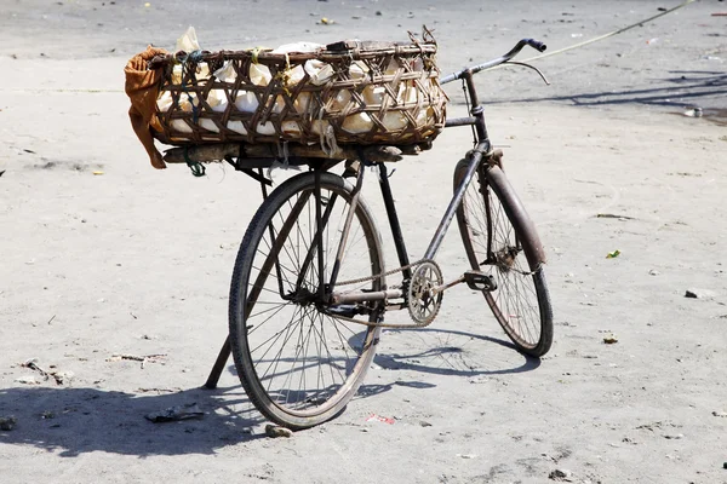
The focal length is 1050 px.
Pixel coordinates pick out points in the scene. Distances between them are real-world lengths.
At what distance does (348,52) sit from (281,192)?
23.0 inches

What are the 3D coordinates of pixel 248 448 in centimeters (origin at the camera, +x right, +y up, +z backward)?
(-40, -72, -368)

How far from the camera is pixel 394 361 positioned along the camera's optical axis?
183 inches

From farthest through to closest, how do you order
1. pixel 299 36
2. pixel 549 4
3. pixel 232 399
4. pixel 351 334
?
pixel 549 4, pixel 299 36, pixel 351 334, pixel 232 399

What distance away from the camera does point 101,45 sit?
13844 millimetres

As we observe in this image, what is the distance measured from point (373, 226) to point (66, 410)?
140 cm

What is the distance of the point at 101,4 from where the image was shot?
1748 cm

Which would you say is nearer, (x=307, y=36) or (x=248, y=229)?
(x=248, y=229)

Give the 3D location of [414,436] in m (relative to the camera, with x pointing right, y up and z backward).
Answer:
(0.19, -0.71, -3.85)

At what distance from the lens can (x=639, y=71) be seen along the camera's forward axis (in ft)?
42.8

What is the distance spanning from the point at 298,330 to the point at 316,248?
937 mm

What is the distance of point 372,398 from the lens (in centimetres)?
422

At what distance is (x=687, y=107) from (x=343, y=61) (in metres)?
8.33

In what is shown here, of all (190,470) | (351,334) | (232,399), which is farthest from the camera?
(351,334)

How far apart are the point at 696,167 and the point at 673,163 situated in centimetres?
19

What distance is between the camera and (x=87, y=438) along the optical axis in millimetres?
3705

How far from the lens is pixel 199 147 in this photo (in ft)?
12.3

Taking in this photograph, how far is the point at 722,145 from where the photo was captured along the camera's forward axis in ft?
30.1

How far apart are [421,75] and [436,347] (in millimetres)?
1576

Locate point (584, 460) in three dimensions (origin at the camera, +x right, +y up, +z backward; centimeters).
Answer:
(77, -76, -364)

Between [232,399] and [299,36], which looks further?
[299,36]

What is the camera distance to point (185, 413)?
392cm

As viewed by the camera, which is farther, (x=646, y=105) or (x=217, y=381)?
(x=646, y=105)
